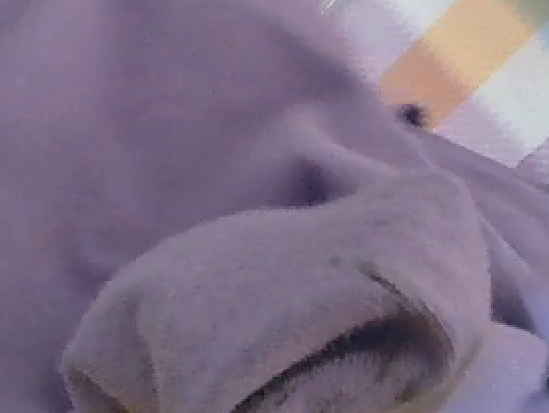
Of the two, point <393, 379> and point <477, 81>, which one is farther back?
Point <477, 81>
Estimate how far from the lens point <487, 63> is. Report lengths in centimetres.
83.1 cm
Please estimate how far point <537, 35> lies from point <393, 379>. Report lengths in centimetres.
79.2 cm
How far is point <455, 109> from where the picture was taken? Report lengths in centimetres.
84.8 cm
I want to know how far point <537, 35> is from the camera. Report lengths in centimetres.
80.4 cm
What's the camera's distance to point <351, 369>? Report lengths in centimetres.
7.7 cm
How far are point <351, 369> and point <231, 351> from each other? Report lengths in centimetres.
1.2 cm
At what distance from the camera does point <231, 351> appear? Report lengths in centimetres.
7.4 cm
